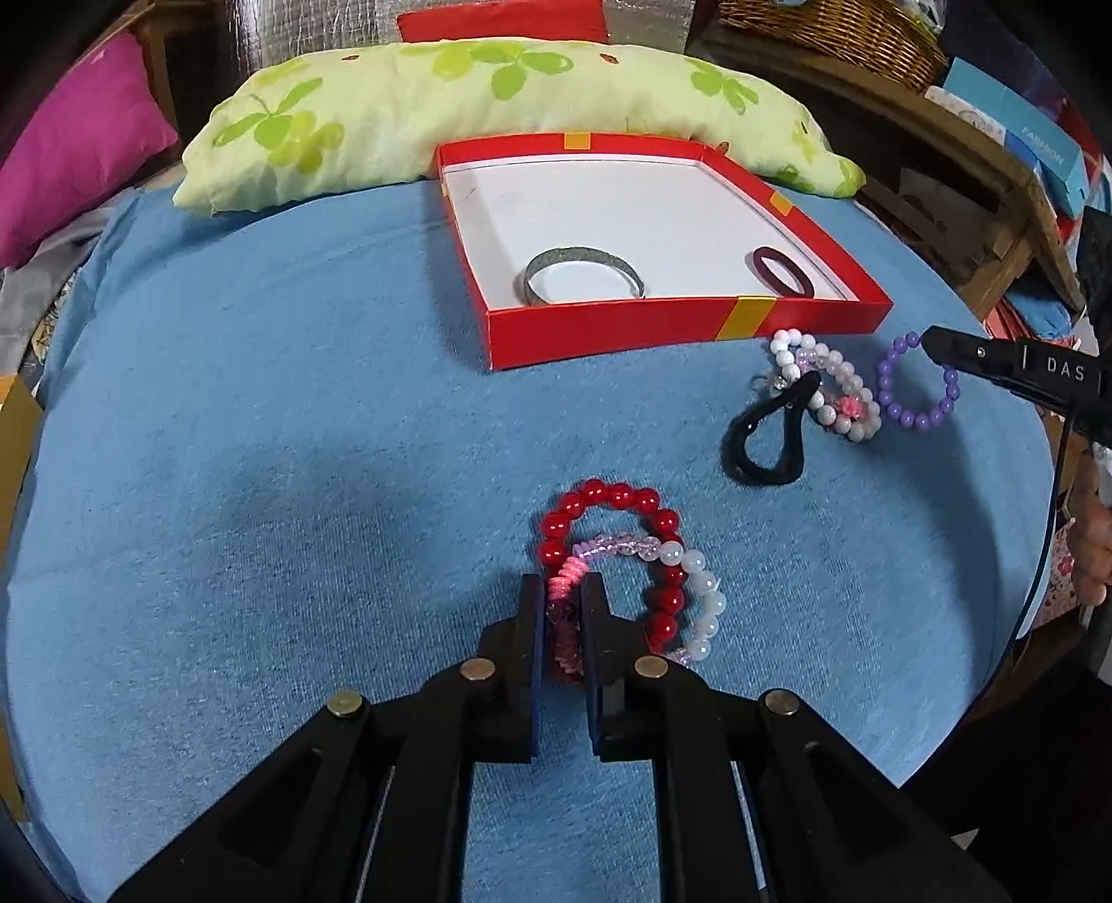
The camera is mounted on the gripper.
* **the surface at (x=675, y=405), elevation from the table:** 0.0 inches.
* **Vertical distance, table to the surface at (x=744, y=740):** 2.3 inches.
